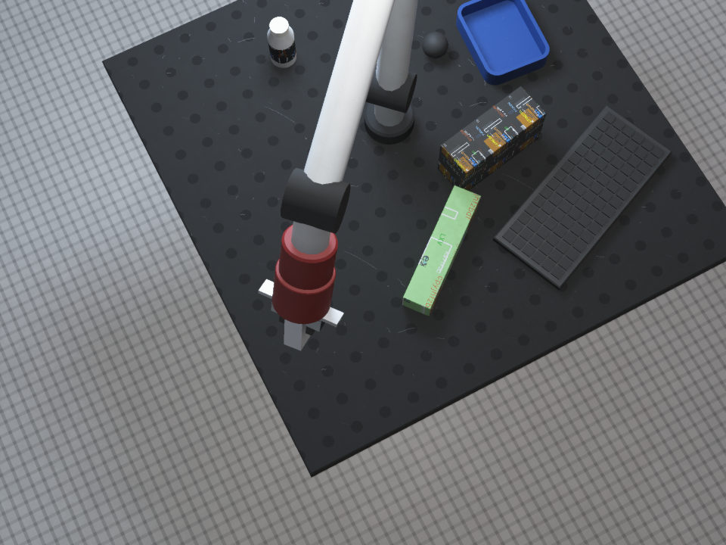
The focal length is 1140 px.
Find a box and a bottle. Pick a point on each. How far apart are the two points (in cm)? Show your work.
Box: pixel (491, 140), depth ≈ 176.1 cm
Bottle: pixel (281, 43), depth ≈ 183.7 cm
Offset in the image plane ≈ 36.7 cm
Depth offset = 183.7 − 176.1 = 7.6 cm
Distance = √(offset in the image plane² + depth offset²) = √(36.7² + 7.6²) = 37.5 cm
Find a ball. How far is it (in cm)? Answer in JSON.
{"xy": [435, 45], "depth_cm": 187.2}
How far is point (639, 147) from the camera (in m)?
1.840
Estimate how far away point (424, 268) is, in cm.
175.0
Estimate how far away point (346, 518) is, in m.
2.387
